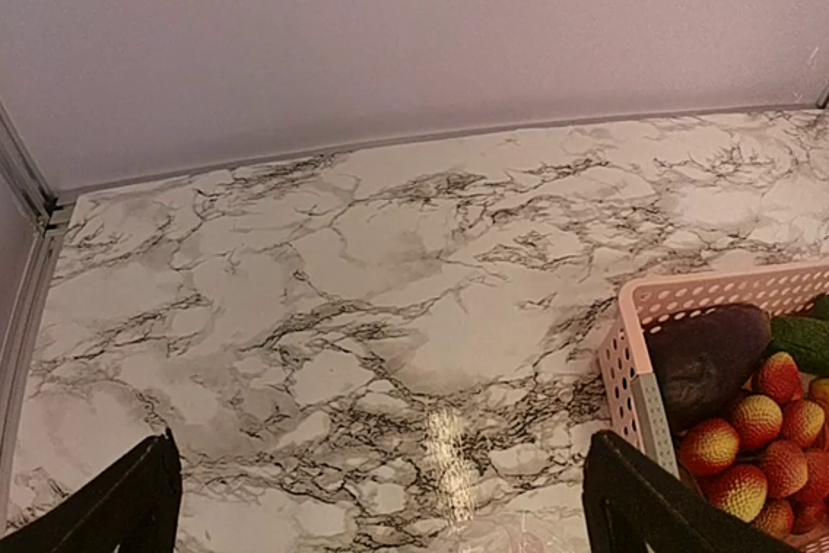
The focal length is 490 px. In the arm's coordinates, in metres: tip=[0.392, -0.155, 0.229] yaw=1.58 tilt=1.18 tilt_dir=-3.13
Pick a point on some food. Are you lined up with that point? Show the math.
Food: pixel (705, 355)
Where the gripper would land if lowered straight down: (392, 547)
Gap right in the picture ≈ 0.202 m
Gap up in the picture ≈ 0.082 m
Picture right, in the arm's axes = (cos(yaw), sin(yaw)) = (cos(1.58), sin(1.58)) = (-0.009, 1.000)
Picture up, in the arm's axes = (-sin(yaw), cos(yaw)) = (-1.000, -0.009)
Move = gap right × picture right + gap up × picture up = 0.202 × (-0.009, 1.000) + 0.082 × (-1.000, -0.009) = (-0.084, 0.201) m
Goal = tip + move = (0.392, -0.155) + (-0.084, 0.201) = (0.308, 0.046) m
Length of the move = √((-0.084)² + 0.201²) = 0.218 m
Lined up (within 0.02 m)? 0.218 ≥ 0.02, so no
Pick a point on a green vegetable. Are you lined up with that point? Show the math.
Green vegetable: pixel (799, 330)
Where the gripper would land if lowered straight down: (392, 547)
Gap right in the picture ≈ 0.318 m
Gap up in the picture ≈ 0.094 m
Picture right, in the arm's axes = (cos(yaw), sin(yaw)) = (cos(1.58), sin(1.58)) = (-0.009, 1.000)
Picture up, in the arm's axes = (-sin(yaw), cos(yaw)) = (-1.000, -0.009)
Move = gap right × picture right + gap up × picture up = 0.318 × (-0.009, 1.000) + 0.094 × (-1.000, -0.009) = (-0.097, 0.317) m
Goal = tip + move = (0.392, -0.155) + (-0.097, 0.317) = (0.295, 0.162) m
Length of the move = √((-0.097)² + 0.317²) = 0.332 m
Lined up (within 0.02 m)? 0.332 ≥ 0.02, so no
